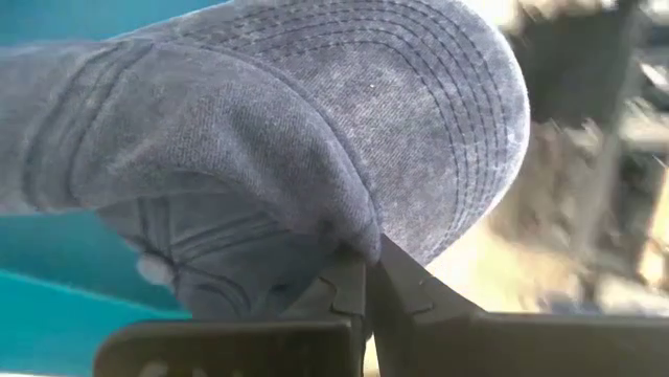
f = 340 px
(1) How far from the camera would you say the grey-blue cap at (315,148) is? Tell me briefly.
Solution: Roughly 8.9 cm from the viewpoint.
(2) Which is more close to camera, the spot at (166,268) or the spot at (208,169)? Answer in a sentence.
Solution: The spot at (208,169) sits closer.
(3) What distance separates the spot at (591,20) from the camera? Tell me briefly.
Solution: Estimated at 163.7 cm.
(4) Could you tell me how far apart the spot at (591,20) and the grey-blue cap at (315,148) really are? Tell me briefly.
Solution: Looks like 216.2 cm.
